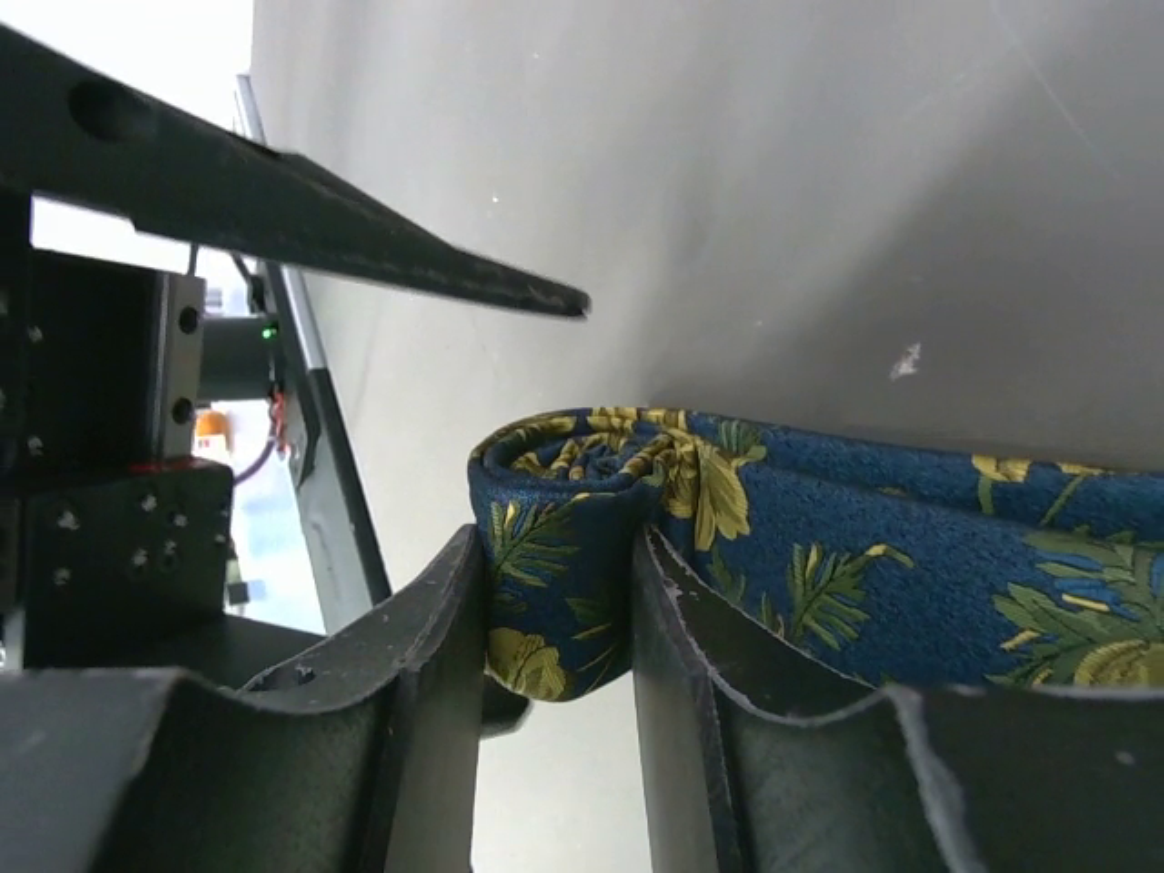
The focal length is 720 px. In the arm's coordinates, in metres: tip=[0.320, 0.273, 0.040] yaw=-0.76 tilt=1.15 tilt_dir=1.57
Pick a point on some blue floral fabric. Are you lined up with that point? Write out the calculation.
Blue floral fabric: pixel (906, 564)
Going straight down, the gripper lands at: (675, 519)
Gap right in the image ~ 0.067 m
Gap up in the image ~ 0.010 m (measured in the arm's xy plane; from this camera angle, the point appears below the landing spot)
Image right, in the arm's axes = (cos(yaw), sin(yaw)) = (cos(-0.76), sin(-0.76)) = (0.725, -0.689)
Image up, in the arm's axes = (-sin(yaw), cos(yaw)) = (0.689, 0.725)
Move = gap right * image right + gap up * image up = 0.067 * (0.725, -0.689) + 0.010 * (0.689, 0.725) = (0.055, -0.039) m
New position = tip + move = (0.320, 0.273) + (0.055, -0.039) = (0.375, 0.234) m
Distance to move = sqrt(0.055**2 + (-0.039)**2) = 0.067 m
Lined up (within 0.02 m)? 0.067 >= 0.02, so no
